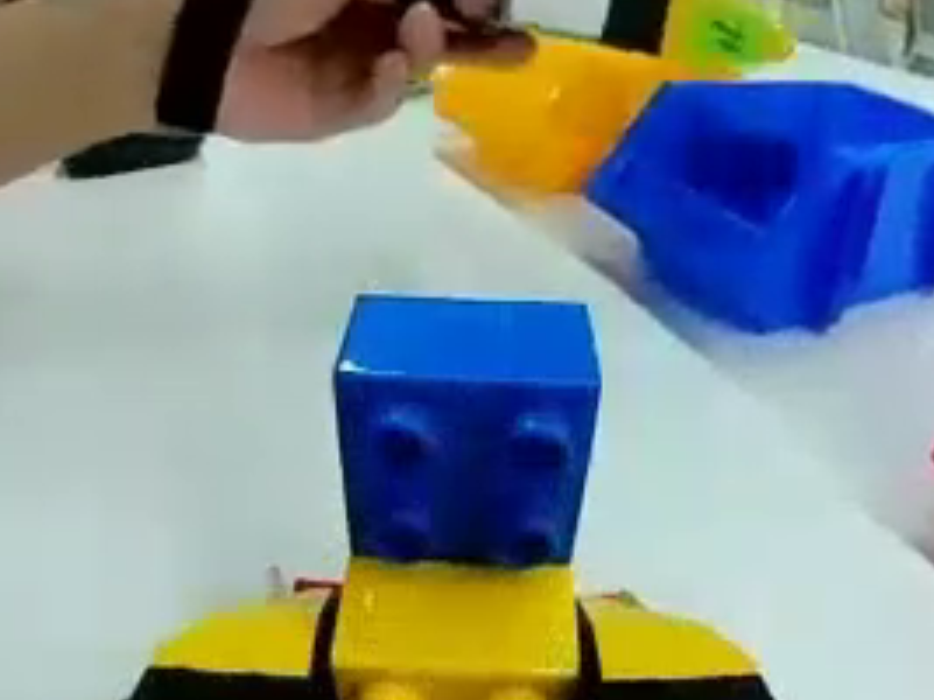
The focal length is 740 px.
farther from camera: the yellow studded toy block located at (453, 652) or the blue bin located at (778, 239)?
the blue bin
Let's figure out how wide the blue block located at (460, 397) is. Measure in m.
0.03 m
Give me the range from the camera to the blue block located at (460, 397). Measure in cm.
9 cm
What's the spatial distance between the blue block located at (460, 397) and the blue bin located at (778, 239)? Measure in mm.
209 mm
